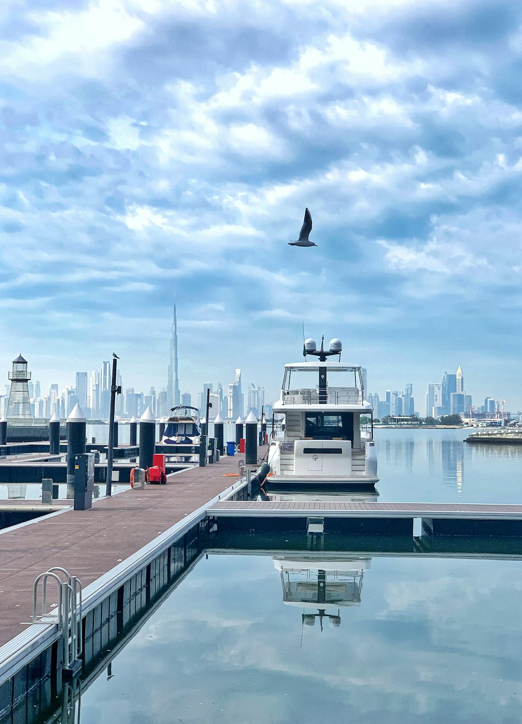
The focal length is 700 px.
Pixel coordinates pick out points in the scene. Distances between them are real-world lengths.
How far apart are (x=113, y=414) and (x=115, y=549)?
36.7 feet

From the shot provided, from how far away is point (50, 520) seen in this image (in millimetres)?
17562

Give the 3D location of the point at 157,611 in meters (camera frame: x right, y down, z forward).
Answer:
(-2.00, 4.84, 13.62)

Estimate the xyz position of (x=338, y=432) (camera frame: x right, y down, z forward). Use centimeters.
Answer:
(348, 318, 3170)

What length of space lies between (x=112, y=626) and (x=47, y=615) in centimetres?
298

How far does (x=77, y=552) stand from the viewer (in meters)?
13.5

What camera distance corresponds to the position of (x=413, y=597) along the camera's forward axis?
48.8 feet

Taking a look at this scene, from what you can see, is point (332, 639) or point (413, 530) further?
point (413, 530)

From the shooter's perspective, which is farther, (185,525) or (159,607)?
(185,525)

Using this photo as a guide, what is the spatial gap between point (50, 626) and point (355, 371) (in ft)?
85.0

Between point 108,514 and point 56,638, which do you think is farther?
point 108,514

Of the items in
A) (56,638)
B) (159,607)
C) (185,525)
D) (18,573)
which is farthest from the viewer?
(185,525)

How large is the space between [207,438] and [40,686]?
93.0 ft

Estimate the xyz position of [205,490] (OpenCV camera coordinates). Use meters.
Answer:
(-1.98, 4.61, 25.08)

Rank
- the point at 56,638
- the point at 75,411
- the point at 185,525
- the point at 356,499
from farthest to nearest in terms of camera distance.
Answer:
the point at 356,499
the point at 75,411
the point at 185,525
the point at 56,638

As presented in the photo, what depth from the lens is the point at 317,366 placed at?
32.8 meters

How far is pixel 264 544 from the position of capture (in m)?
20.4

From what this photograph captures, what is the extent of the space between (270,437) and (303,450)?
768 cm

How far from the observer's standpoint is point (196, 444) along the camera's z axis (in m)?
50.8

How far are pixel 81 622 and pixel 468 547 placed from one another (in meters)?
12.8

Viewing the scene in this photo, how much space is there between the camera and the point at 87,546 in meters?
14.1

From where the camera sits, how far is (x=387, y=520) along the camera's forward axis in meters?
21.3

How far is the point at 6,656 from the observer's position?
785cm
